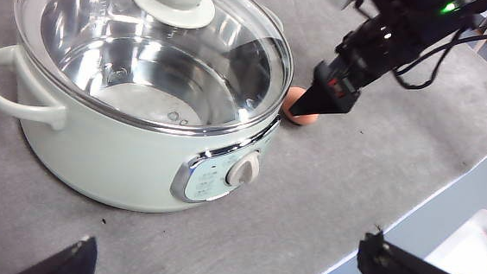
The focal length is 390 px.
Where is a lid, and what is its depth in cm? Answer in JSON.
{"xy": [176, 54], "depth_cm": 44.5}
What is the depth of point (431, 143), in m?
0.623
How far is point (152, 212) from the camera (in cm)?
37.3
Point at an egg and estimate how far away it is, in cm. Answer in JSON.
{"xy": [297, 91], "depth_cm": 52.5}
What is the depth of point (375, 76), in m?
0.434
